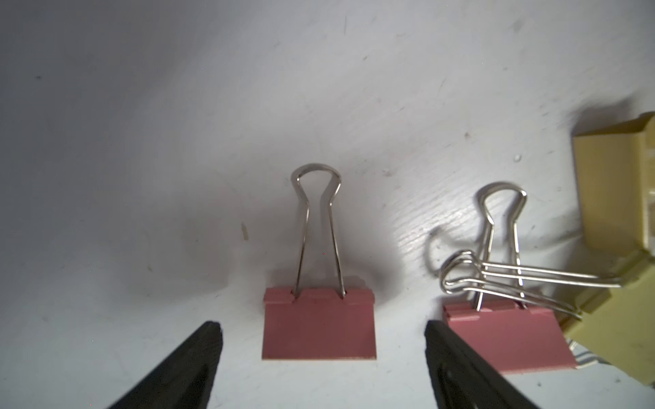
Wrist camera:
the pink clip seen at (515, 335) lateral side relative to the gripper	right
Wrist image vertical direction from the gripper's centerline for the pink clip seen at (515, 335)	down
fingertips to the pink clip seen at (515, 335) along approach axis	6 millimeters
